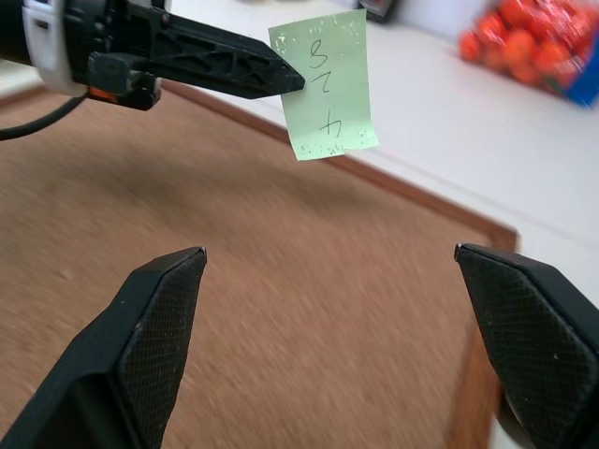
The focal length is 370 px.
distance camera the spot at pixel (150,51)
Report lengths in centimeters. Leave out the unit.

17.5

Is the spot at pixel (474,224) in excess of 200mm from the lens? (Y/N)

Y

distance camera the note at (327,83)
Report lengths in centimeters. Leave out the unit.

21.2

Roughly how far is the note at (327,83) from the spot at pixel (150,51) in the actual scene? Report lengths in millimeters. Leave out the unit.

96

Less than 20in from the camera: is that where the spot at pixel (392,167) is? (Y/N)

Y

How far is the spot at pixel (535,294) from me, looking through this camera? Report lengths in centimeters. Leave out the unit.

7.0

